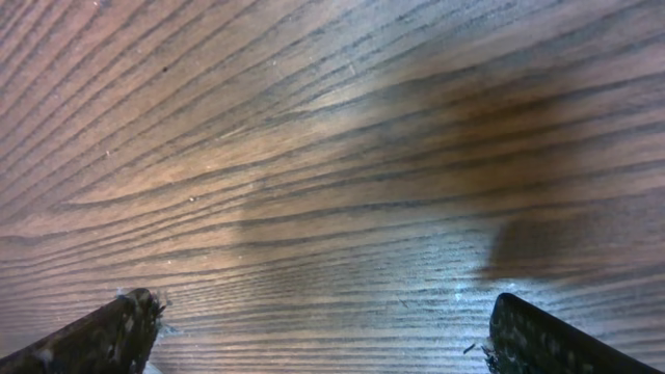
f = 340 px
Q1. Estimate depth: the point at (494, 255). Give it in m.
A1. Roughly 0.105 meters

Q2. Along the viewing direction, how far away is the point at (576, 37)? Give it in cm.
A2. Roughly 8.2 centimeters

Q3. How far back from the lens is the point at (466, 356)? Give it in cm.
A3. Roughly 11.9 centimeters

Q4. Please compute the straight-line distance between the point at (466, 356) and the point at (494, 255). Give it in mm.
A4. Roughly 42 millimeters

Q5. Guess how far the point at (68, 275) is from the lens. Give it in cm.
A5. Roughly 19.0 centimeters

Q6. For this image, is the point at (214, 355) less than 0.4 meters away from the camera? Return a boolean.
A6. True

